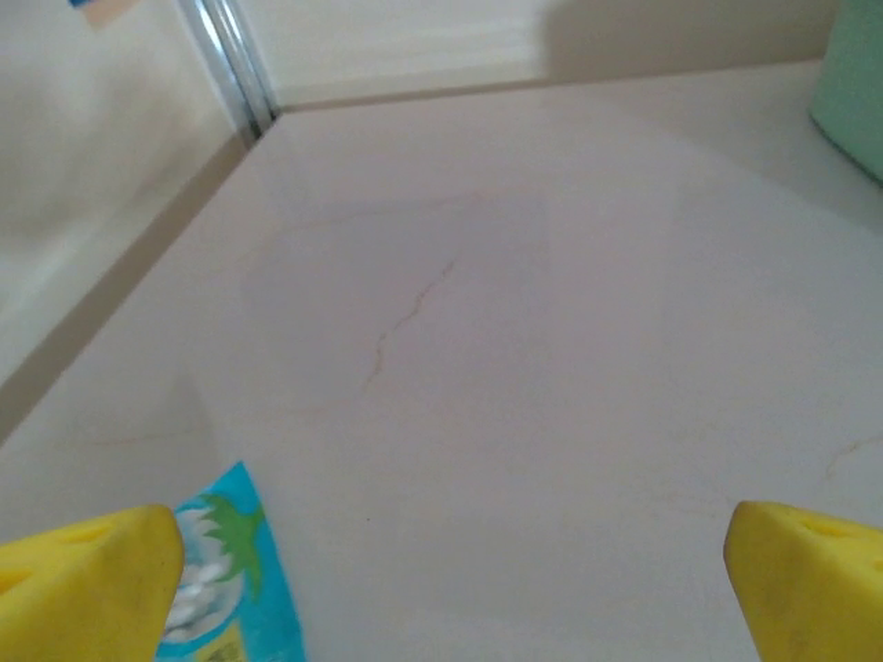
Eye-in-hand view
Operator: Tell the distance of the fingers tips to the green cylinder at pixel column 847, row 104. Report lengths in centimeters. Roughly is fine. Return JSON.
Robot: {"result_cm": 33}
